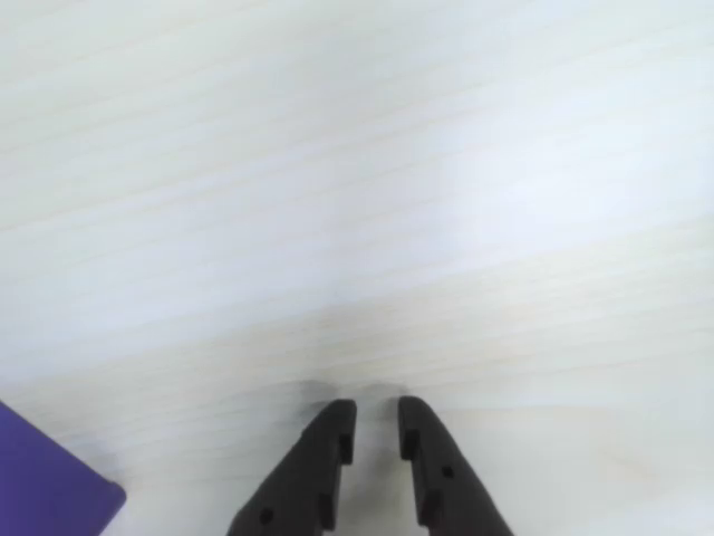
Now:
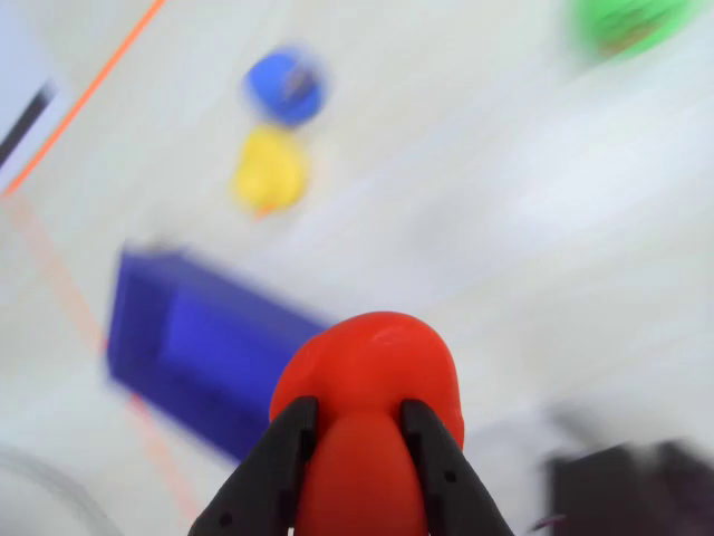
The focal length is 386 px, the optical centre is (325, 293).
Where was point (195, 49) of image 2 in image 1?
out of view
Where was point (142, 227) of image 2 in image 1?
out of view
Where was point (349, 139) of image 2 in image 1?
out of view
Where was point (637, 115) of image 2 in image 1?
out of view
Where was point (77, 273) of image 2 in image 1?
out of view
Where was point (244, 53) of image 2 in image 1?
out of view
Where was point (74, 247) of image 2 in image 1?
out of view
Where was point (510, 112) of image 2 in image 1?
out of view
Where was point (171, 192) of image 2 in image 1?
out of view
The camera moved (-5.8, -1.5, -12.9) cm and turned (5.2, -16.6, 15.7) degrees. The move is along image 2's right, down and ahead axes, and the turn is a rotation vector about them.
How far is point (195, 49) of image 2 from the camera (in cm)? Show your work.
Same point in image 1: out of view, so can't triangulate
Depth ≈ 35.2 cm
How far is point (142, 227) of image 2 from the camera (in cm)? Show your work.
Same point in image 1: out of view, so can't triangulate
Depth ≈ 38.5 cm
